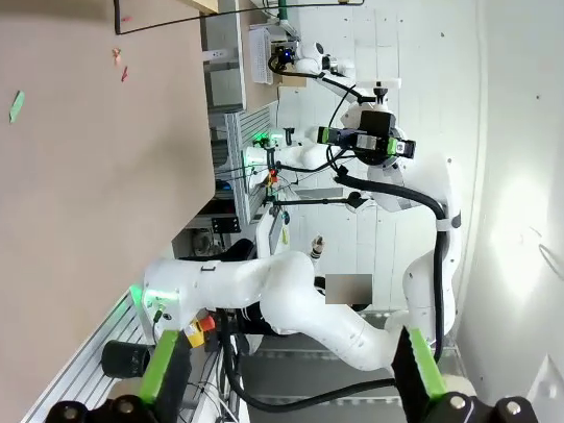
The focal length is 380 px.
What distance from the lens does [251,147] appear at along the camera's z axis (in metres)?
2.10

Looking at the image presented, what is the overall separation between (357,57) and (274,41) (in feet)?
4.31

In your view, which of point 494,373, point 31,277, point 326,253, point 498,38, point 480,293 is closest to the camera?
point 31,277

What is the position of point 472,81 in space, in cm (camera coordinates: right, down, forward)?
(176.0, -121.0, 305.4)

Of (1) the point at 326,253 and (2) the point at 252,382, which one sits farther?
(1) the point at 326,253

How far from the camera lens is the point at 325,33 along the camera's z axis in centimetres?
314.6

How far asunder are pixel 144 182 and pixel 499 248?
318.7cm

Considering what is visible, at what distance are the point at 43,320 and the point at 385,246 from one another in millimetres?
3796

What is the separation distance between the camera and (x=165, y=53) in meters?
0.67

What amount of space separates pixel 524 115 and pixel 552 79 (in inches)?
18.45

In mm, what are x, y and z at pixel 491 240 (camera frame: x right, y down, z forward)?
(1937, 246, 3124)

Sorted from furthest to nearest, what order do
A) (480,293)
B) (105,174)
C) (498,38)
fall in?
1. (480,293)
2. (498,38)
3. (105,174)

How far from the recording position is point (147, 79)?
60.3 centimetres

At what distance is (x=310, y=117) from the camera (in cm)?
331.3

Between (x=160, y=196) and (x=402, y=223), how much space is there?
3419 millimetres

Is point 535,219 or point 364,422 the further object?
point 364,422

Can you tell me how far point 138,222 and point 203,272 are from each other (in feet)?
0.99

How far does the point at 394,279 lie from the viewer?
402.4cm

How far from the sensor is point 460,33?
9.570ft

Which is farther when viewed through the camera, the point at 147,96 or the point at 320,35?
the point at 320,35

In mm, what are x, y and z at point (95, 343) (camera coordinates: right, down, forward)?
(-363, 254, 643)

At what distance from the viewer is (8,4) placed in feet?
0.90

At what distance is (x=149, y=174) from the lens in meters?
0.63
